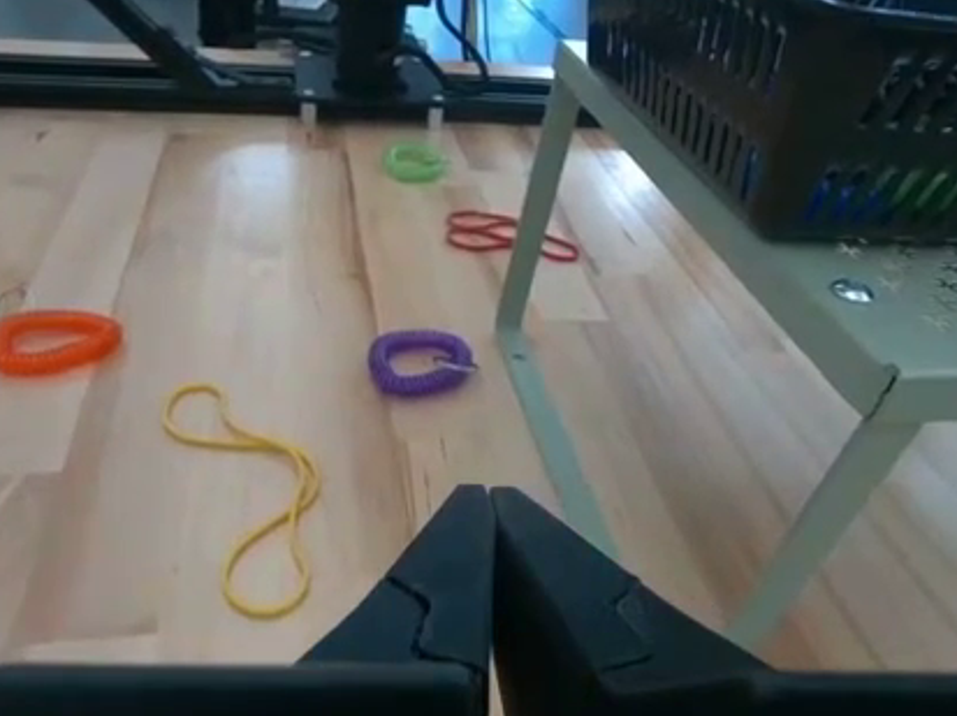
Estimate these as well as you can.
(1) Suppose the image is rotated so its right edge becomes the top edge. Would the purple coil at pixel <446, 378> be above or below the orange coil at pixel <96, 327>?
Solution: above
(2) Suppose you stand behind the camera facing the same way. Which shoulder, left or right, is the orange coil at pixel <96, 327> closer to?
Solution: left
